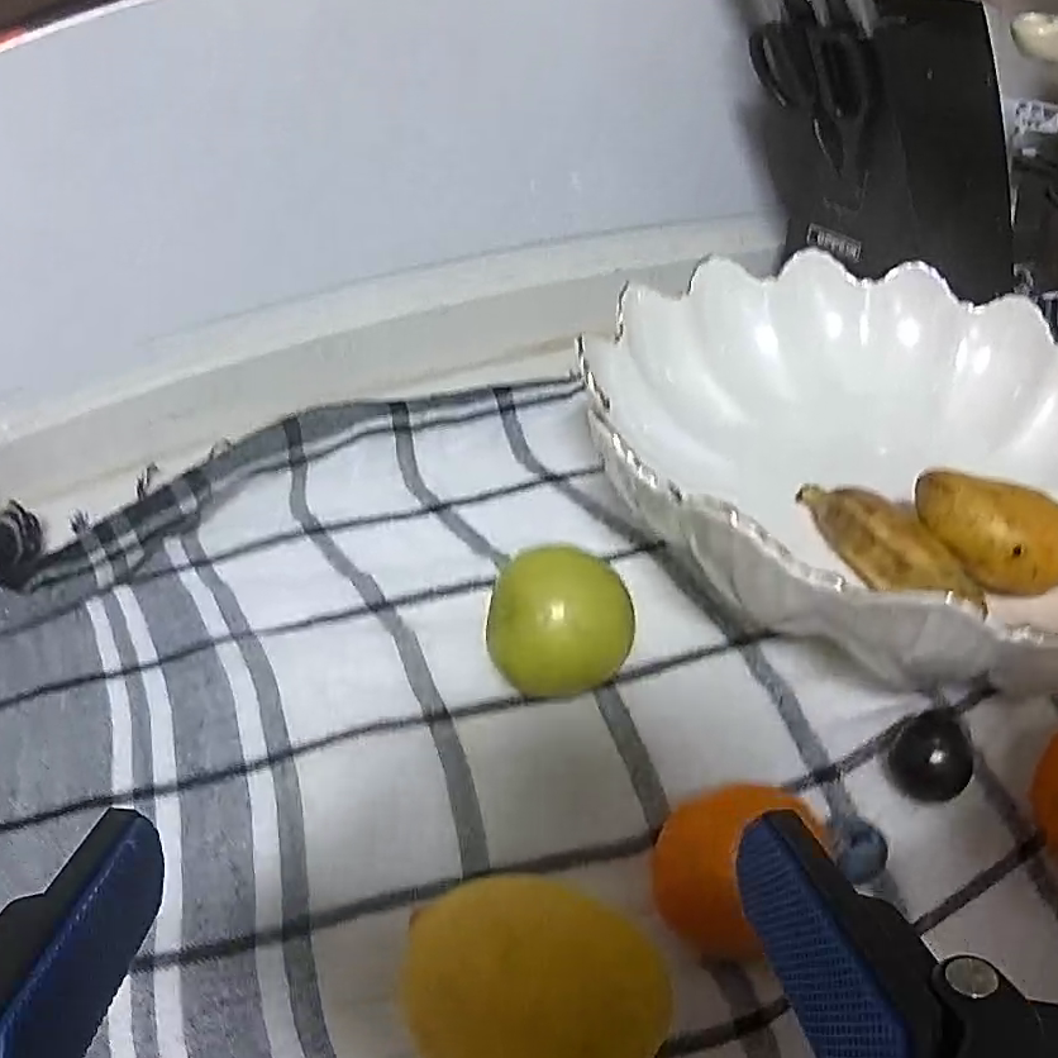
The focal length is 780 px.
Someone says the large yellow citrus fruit at <532, 992> is farther from the camera than the green apple. Are they right?
no
With 12 o'clock as straight ahead, which is closer to the direction of the checked cloth at <257, 661> for a viewer at the camera looking where it looks: 3 o'clock or 9 o'clock?
9 o'clock
If the two objects were actually the same size, which would look bigger in the image, the large yellow citrus fruit at <532, 992> or the green apple?
the large yellow citrus fruit
Scanning this photo from bottom to top, which of the large yellow citrus fruit at <532, 992> or the green apple do you reach last?
the green apple
If a printed copy of the photo were rotated by 180 degrees twice, where would the checked cloth at <257, 661> be, right or left?
left
